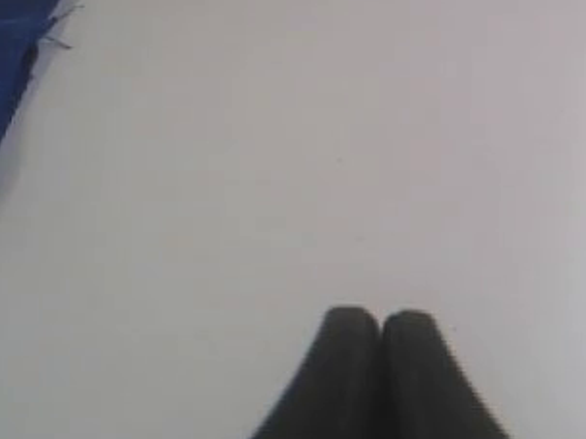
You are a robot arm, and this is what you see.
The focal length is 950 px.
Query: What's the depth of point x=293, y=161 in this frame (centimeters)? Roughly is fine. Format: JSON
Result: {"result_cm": 40}
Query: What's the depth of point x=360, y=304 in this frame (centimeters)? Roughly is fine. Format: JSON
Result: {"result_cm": 34}
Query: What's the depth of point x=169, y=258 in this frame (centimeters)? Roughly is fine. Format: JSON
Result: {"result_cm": 36}
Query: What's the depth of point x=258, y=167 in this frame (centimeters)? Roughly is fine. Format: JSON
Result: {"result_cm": 39}
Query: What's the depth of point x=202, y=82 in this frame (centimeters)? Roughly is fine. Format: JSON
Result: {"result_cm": 44}
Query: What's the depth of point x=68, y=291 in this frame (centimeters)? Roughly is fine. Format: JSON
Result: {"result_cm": 35}
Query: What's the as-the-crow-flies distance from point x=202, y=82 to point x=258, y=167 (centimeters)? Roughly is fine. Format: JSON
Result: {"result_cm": 7}
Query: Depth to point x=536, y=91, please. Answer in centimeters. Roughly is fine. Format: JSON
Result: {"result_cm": 43}
